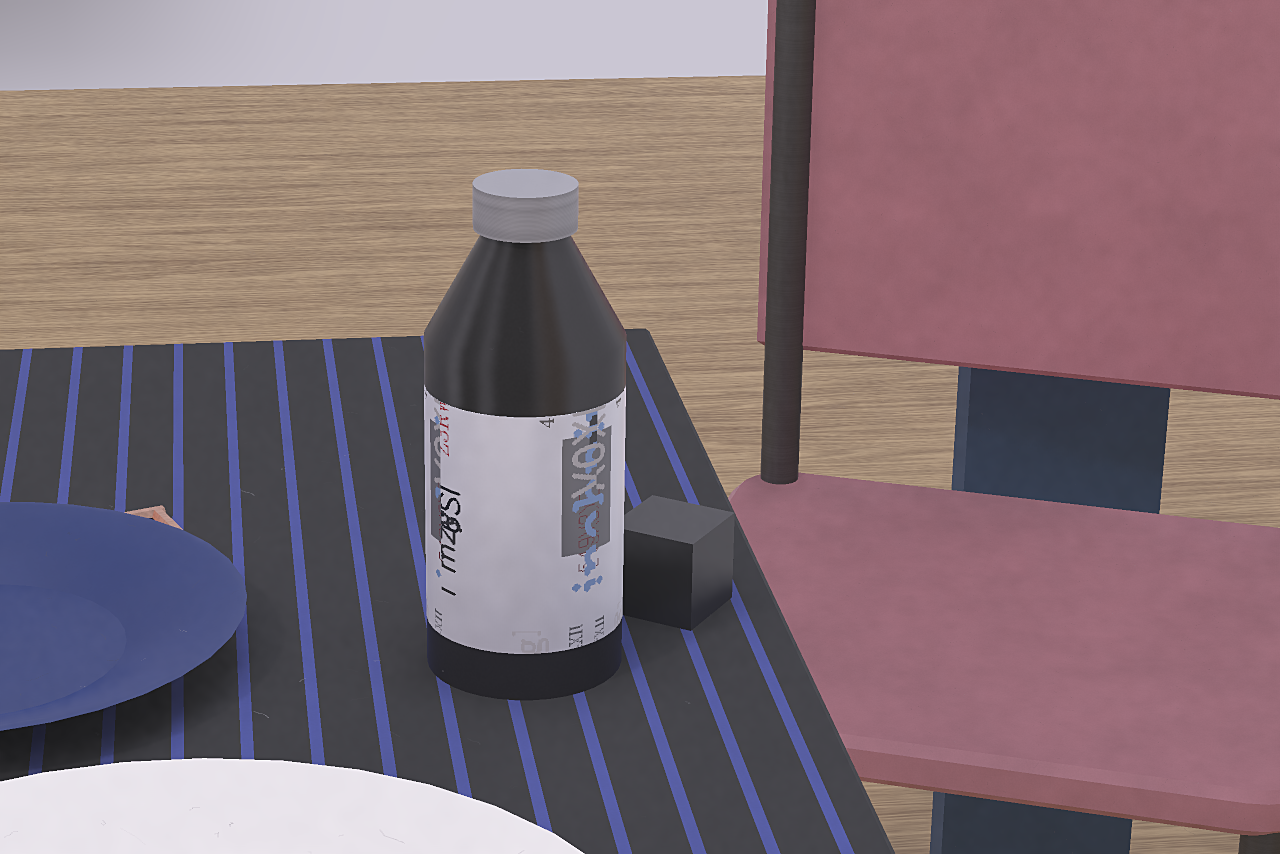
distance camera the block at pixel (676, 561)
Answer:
870 mm
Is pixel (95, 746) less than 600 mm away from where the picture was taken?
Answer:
No
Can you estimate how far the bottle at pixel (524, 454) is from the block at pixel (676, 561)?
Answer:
88 mm
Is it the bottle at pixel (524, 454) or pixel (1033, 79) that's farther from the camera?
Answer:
Pixel (1033, 79)
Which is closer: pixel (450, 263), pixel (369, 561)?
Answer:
Pixel (369, 561)
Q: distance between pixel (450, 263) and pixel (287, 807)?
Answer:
3375 mm
